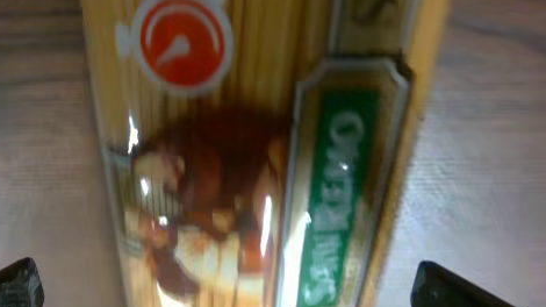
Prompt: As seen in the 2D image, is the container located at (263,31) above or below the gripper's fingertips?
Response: In the 2D image, the container located at (263,31) is above the gripper's fingertips.

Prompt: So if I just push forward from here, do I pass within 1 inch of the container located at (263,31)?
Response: No.

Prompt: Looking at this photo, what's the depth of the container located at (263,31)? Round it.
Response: It's roughly 3 inches from the lens.

